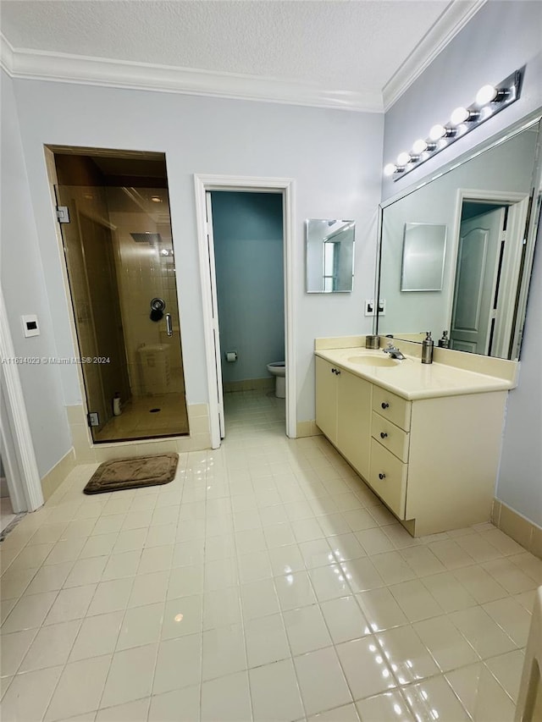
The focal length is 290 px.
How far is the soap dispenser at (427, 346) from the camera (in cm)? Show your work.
Endpoints: (428, 331), (426, 364)
Actual size: about 20.4 cm
Size in pixels = sqrt((428 - 426)^2 + (364 - 331)^2) = 33 px
Distance from the camera = focal length * actual size / size in pixels = 290 * 20.4 / 33 = 179.3 cm
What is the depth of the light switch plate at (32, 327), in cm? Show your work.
Endpoints: (29, 315), (32, 337)
Actual size: about 13.7 cm
Size in pixels = sqrt((32 - 29)^2 + (337 - 315)^2) = 22 px
Distance from the camera = focal length * actual size / size in pixels = 290 * 13.7 / 22 = 180.6 cm
